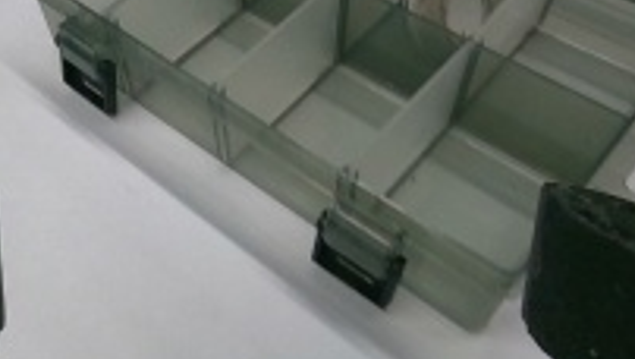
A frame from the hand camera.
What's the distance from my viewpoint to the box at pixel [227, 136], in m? I'd say 0.219 m.
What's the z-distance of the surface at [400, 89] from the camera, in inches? Estimated at 10.2 in.
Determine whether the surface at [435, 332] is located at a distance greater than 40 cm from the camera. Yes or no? no
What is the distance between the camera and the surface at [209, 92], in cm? 20.6 cm from the camera.
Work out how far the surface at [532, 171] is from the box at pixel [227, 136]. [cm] Somewhere around 10.2 cm.
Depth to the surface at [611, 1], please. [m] I'd estimate 0.265 m.
